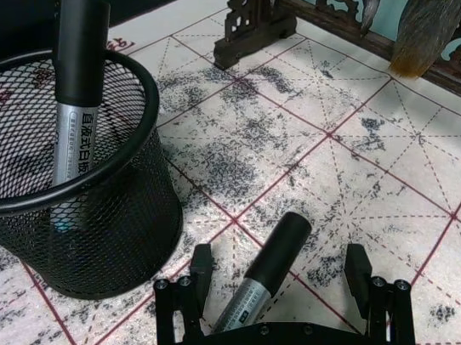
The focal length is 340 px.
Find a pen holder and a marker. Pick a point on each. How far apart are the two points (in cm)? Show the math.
Pen holder: at (124, 204), depth ≈ 13.3 cm
Marker: at (266, 274), depth ≈ 16.9 cm
Offset across the image ≈ 7.0 cm
Depth offset = 16.9 - 13.3 = 3.6 cm
Total distance = √(offset across the image² + depth offset²) = √(7.0² + 3.6²) = 7.9 cm
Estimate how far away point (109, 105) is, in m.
0.178
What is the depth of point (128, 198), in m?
0.134
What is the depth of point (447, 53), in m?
0.219
